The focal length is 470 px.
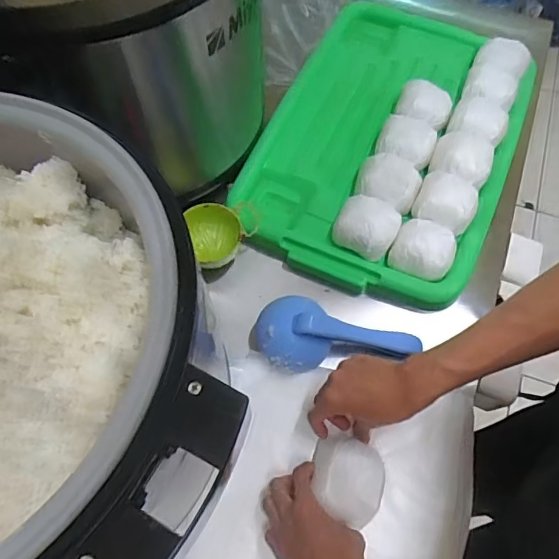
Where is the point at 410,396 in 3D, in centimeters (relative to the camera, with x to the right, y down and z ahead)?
(12.6, 11.2, 45.0)

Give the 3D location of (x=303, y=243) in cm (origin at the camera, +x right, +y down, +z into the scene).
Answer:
(3.3, -4.9, 63.6)

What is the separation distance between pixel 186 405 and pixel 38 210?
0.192 metres

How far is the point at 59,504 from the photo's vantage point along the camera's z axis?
24.6 centimetres

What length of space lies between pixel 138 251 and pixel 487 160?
52.9 centimetres

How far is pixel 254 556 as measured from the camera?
502 millimetres

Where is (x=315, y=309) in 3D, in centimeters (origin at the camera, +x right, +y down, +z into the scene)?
(4.4, 3.7, 56.9)

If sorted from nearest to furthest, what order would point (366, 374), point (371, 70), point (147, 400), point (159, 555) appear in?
point (159, 555) < point (147, 400) < point (366, 374) < point (371, 70)

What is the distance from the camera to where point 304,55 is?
2.713 feet

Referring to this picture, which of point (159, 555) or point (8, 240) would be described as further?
point (8, 240)

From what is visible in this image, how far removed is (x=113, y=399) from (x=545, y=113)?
2029mm

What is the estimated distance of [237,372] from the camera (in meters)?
0.580

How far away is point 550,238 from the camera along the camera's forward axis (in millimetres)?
1591

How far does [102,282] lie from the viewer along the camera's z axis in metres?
0.313

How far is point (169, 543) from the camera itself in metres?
0.240

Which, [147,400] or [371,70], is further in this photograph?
[371,70]

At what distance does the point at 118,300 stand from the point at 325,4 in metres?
0.765

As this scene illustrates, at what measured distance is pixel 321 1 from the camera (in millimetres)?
854

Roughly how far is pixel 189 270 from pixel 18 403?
175mm

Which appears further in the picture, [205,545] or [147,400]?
[205,545]

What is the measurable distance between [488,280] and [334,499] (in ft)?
1.157

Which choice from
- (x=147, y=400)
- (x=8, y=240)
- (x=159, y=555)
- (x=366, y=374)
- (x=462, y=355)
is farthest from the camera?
(x=366, y=374)

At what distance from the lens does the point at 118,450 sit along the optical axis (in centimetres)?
26.0
